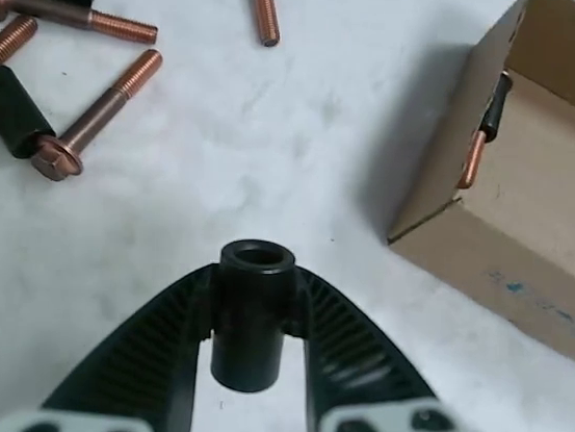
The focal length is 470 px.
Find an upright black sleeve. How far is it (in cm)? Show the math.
Location: (251, 319)
Opposite edges: (256, 392), (258, 241)
Apparent size = √((258 - 256)² + (392 - 241)²) = 151 px
Physical size ≈ 4.1 cm
Distance = focal length × physical size / apparent size = 470 × 4.1 / 151 = 12.8 cm
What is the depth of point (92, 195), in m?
0.187
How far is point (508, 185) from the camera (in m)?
0.233
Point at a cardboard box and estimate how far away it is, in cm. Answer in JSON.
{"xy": [529, 204], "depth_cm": 23.2}
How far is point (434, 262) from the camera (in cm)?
19.8
